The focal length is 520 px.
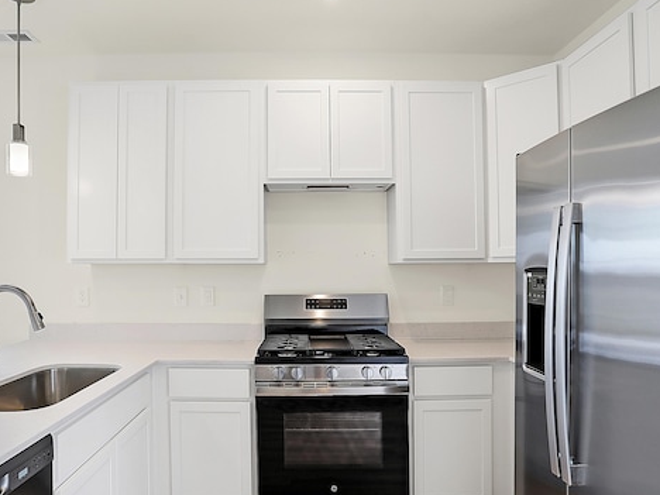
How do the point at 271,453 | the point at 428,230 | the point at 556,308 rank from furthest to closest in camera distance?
the point at 428,230, the point at 271,453, the point at 556,308

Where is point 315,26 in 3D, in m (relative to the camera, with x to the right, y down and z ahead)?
(-0.08, -1.16, 2.79)

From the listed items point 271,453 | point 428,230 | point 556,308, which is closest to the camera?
point 556,308

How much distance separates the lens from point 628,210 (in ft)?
4.28

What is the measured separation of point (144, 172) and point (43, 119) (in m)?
0.86

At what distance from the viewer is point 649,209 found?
124 centimetres

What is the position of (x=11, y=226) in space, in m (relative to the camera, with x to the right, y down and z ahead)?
(-1.90, -0.13, 3.06)

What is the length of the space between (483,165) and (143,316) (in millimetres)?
2119

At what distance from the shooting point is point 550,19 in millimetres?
2782

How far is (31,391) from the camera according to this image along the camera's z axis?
2.16 metres

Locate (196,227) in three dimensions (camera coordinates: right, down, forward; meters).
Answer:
(-0.71, -0.10, 2.77)

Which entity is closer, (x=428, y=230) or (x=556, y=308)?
(x=556, y=308)

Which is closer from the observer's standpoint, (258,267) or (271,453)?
(271,453)

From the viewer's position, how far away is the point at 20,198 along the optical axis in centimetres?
307

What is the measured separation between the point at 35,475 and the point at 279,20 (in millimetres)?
2300

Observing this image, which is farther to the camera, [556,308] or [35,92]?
[35,92]

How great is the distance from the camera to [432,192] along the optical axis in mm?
2836

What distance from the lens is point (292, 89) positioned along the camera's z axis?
2.82m

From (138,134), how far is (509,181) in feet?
6.47

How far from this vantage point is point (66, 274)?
3.06 m

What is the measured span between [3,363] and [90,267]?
0.86m

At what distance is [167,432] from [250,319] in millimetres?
849

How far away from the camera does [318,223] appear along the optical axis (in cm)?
313
